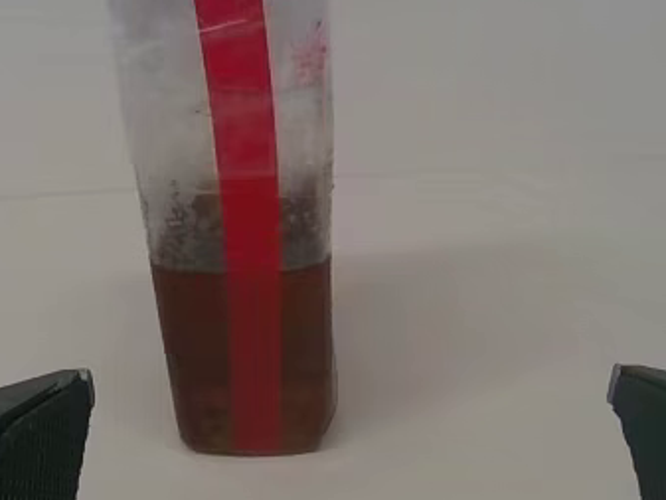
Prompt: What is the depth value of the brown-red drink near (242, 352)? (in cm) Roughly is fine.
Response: 18

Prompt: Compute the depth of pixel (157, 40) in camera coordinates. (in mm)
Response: 142

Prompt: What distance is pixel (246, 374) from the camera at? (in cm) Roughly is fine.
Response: 18

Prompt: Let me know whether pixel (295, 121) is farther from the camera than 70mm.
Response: Yes.

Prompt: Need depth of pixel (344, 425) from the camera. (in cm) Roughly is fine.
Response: 21

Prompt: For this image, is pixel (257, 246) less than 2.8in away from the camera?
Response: No.

